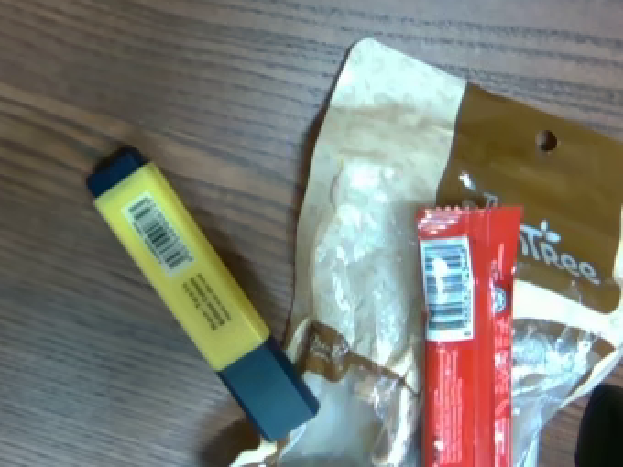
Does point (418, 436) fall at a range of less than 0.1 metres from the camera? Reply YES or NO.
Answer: NO.
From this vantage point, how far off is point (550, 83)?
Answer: 0.227 metres.
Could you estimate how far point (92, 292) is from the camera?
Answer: 0.218 metres.
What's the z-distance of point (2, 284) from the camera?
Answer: 0.212 metres.
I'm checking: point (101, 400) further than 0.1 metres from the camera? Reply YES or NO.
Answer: YES.
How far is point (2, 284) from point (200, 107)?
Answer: 0.101 metres.
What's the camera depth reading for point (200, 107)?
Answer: 0.208 metres.
